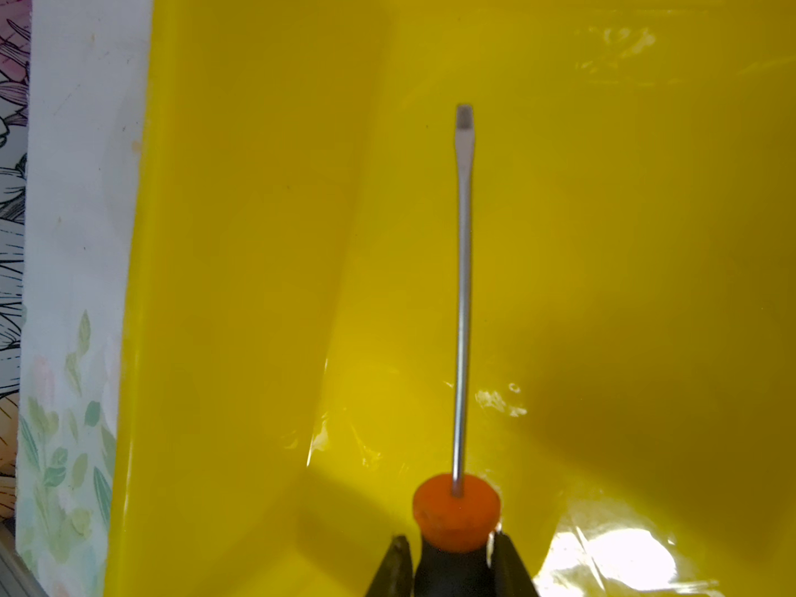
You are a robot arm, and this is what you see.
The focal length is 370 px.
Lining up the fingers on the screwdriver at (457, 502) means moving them 3 millimeters right and 14 millimeters up.
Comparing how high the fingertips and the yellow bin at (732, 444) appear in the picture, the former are lower.
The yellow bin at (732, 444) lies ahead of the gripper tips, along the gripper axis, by 20 millimeters.
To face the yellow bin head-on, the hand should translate 82 millimeters right and 15 millimeters up.
